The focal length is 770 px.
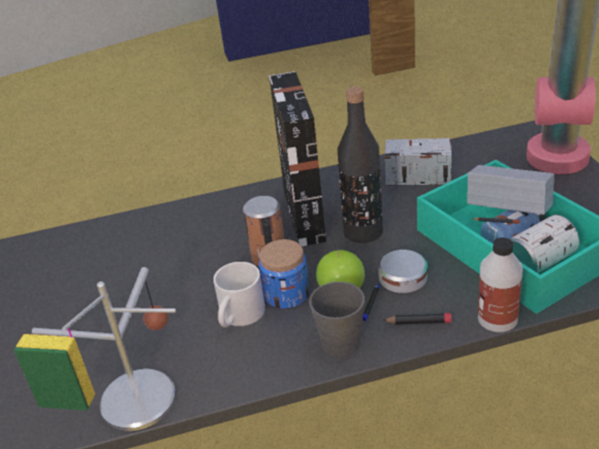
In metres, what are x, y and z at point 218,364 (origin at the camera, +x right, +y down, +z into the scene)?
(-0.129, 0.224, 1.232)

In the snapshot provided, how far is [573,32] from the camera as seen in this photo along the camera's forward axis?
1375 millimetres

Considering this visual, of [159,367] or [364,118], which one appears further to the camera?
[364,118]

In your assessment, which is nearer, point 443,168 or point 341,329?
point 341,329

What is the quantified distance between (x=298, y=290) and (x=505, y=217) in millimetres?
394

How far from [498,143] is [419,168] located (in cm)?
23.8

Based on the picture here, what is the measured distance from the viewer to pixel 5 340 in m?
1.33

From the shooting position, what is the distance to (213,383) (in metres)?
1.20

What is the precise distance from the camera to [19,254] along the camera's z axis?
152.8 cm

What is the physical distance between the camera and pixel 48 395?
101.0 cm

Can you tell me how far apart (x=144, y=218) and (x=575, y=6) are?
3.026 ft

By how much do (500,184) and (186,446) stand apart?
1.17 metres

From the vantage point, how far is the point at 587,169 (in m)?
1.57

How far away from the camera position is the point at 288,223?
1523 millimetres

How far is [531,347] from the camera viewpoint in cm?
222.6

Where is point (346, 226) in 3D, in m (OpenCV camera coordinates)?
(0.089, 0.004, 1.446)
